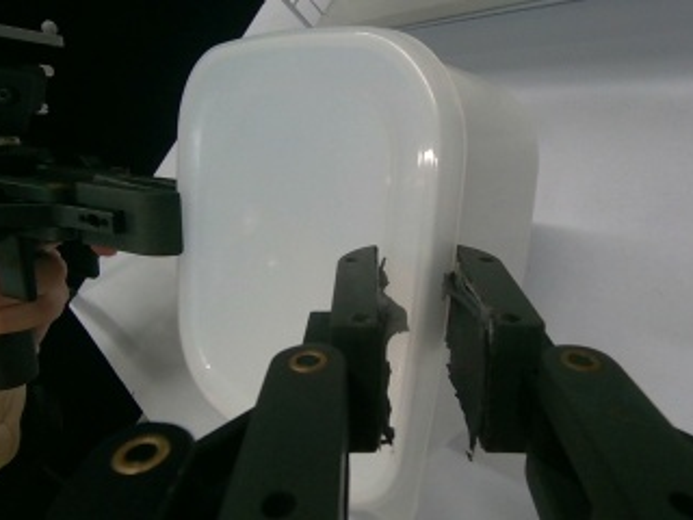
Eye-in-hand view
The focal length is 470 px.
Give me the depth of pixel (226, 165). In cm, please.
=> Estimated at 17.3 centimeters.
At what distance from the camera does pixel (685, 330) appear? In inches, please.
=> Maybe 5.3 inches.
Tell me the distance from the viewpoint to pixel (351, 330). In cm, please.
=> I'd say 7.1 centimeters.
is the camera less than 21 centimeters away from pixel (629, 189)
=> yes
